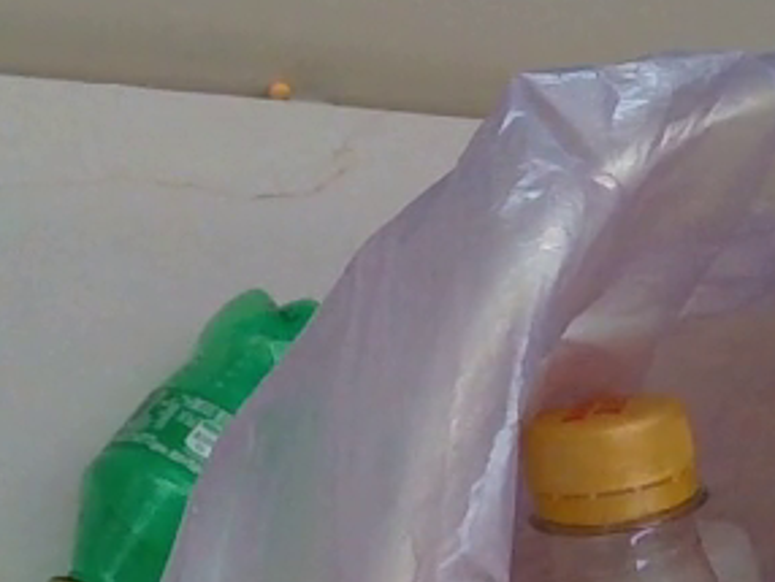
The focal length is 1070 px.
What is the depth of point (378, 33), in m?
0.56
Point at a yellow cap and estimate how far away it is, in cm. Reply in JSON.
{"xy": [613, 466], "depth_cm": 19.0}
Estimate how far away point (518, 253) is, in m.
0.11
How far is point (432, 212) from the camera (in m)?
0.13
